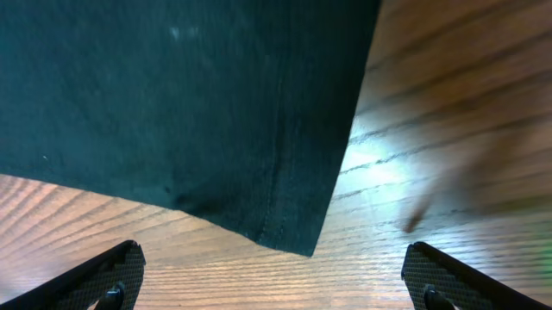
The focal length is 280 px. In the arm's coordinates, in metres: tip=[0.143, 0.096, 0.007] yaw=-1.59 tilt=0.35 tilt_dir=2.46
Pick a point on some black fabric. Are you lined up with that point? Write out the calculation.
Black fabric: pixel (178, 100)
Going straight down, the gripper lands at: (283, 213)
Offset right in the image ≈ -0.034 m
Offset up in the image ≈ 0.044 m
Image right, in the arm's axes = (cos(yaw), sin(yaw)) = (cos(-1.59), sin(-1.59)) = (-0.019, -1.000)
Image up, in the arm's axes = (-sin(yaw), cos(yaw)) = (1.000, -0.019)
Move = offset right × image right + offset up × image up = -0.034 × (-0.019, -1.000) + 0.044 × (1.000, -0.019) = (0.045, 0.033) m
New position = tip + move = (0.143, 0.096) + (0.045, 0.033) = (0.188, 0.129) m
Length of the move = √(0.045² + 0.033²) = 0.056 m
Lined up (within 0.02 m)? 0.056 ≥ 0.02, so no
